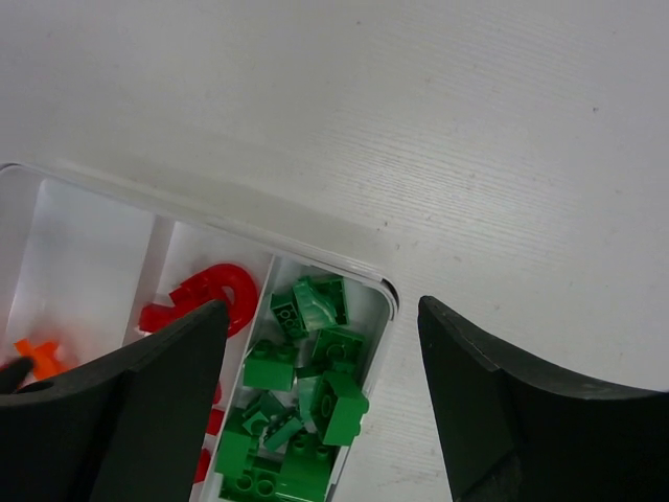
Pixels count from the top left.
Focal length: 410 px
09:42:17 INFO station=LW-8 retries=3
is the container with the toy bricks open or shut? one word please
open

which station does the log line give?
station LW-8

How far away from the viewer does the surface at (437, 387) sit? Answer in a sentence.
The surface at (437, 387) lies at roughly 4.8 inches from the camera.

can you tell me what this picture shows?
two dark gripper fingers are over a white divided bin with green, red and orange plastic pieces in it, on a pale surface.

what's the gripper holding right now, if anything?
it isn't holding anything, there's just a gap between its two dark fingers.

